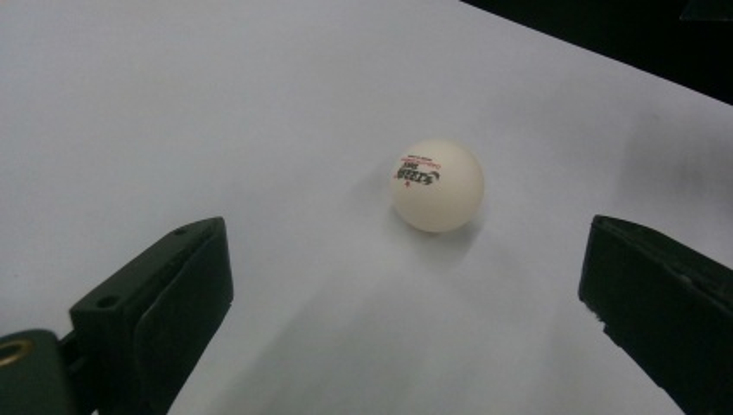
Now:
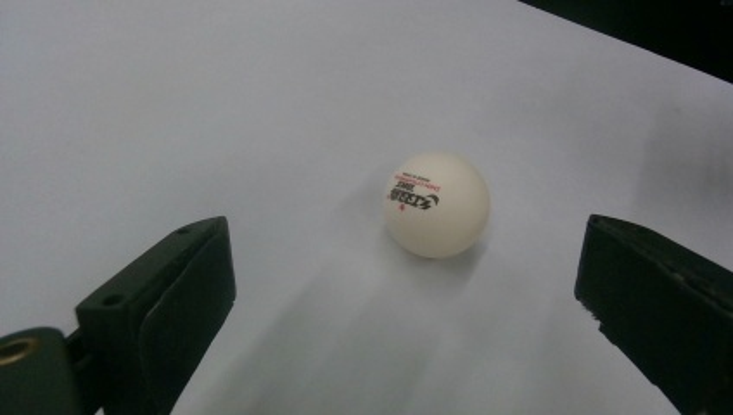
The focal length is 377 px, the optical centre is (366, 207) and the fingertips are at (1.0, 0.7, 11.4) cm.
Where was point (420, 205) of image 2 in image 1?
[423, 181]
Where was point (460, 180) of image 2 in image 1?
[458, 161]
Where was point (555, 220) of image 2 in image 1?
[544, 207]
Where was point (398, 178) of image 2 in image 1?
[404, 160]
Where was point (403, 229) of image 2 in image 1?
[408, 204]
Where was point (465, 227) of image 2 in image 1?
[463, 202]
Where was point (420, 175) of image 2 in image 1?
[424, 156]
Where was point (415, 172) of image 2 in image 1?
[419, 153]
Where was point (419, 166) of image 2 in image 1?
[422, 149]
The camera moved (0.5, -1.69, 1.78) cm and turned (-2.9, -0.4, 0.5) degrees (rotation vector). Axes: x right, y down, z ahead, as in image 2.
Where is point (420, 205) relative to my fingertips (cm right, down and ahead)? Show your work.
In image 1: (423, 181)
Lens distortion: small
Corrected for the turn = (423, 181) rotated by (2.9, 0.4, -0.5) degrees = (426, 161)
Parallax in y = 161 - 205 = -44 px
Pixels from centre = 161 - 207 = -46 px
Depth = (focal length · move down - pixels from centre · move ahead) / parallax = (377 · (-1.69) - (-46) · 1.78) / (-44) = (-637.13 - (-81.88)) / (-44) = -555.25 / (-44) = 12.6 cm
Right of the camera = (x - centre x) · depth / focal length = (420 - 366) · 12.6 / 377 = 1.8 cm
Down from the camera = (y - centre y) · depth / focal length = (205 - 207) · 12.6 / 377 = -0.1 cm
Offset = (right, down, depth) - fingertips = (1.8, -0.1, 12.6) - (1.0, 0.7, 11.4) = (0.8, -0.8, 1.2) cm
Would closing now pinch that exact spot? maybe
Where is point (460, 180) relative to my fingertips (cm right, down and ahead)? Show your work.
In image 1: (458, 161)
Lens distortion: small
Corrected for the turn = (458, 161) rotated by (2.9, 0.4, -0.5) degrees = (461, 141)
Parallax in y = 141 - 180 = -39 px
Pixels from centre = 141 - 207 = -66 px
Depth = (focal length · move down - pixels from centre · move ahead) / parallax = (377 · (-1.69) - (-66) · 1.78) / (-39) = (-637.13 - (-117.48)) / (-39) = -519.65 / (-39) = 13.3 cm
Right of the camera = (x - centre x) · depth / focal length = (460 - 366) · 13.3 / 377 = 3.3 cm
Down from the camera = (y - centre y) · depth / focal length = (180 - 207) · 13.3 / 377 = -1.0 cm
Offset = (right, down, depth) - fingertips = (3.3, -1.0, 13.3) - (1.0, 0.7, 11.4) = (2.3, -1.7, 1.9) cm
Would closing now pinch that exact spot? no
